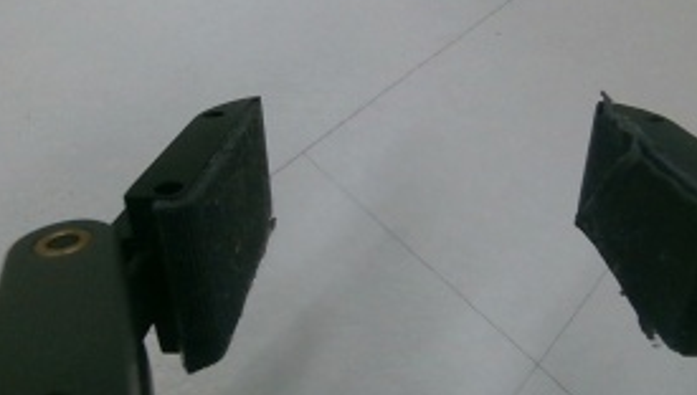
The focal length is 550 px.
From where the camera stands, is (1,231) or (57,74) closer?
(1,231)

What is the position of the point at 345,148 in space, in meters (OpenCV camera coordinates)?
(0.000, -0.016, 0.175)

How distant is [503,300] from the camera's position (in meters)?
0.15

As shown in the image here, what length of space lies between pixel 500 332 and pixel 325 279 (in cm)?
5.0

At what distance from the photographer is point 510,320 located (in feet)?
0.49

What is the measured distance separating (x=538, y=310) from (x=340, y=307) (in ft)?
0.18

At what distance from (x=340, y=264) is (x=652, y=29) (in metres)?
0.17

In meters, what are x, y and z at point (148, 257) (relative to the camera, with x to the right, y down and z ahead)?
(-0.028, 0.008, 0.080)

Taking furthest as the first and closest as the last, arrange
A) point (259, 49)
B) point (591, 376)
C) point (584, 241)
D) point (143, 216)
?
point (259, 49) → point (584, 241) → point (591, 376) → point (143, 216)

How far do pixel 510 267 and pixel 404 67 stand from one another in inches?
3.19

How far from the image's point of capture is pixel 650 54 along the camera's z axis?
0.692 feet

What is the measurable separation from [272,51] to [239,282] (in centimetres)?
11.8

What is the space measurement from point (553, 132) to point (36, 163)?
0.16 m

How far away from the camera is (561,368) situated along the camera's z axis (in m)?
0.14

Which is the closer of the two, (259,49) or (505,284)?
(505,284)

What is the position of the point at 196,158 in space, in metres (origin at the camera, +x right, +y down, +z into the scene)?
(-0.023, -0.006, 0.086)

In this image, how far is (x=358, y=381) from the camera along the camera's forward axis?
0.458 ft

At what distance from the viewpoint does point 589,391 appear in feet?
0.47

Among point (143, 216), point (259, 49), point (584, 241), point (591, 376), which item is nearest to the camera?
point (143, 216)

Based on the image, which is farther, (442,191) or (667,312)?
(442,191)

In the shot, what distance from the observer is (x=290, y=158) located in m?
0.17

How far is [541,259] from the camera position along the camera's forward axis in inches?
6.35

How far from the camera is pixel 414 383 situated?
14.0 cm
